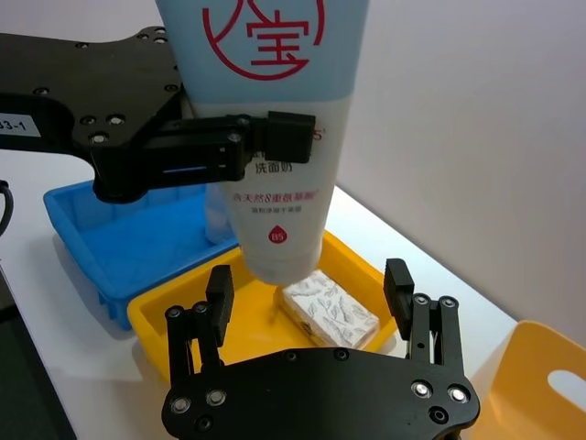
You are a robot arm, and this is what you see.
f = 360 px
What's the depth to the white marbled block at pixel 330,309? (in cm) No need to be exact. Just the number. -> 40
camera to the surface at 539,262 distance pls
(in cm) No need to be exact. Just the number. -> 47
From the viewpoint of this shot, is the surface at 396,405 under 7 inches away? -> Yes
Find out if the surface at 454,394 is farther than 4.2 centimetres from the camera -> Yes
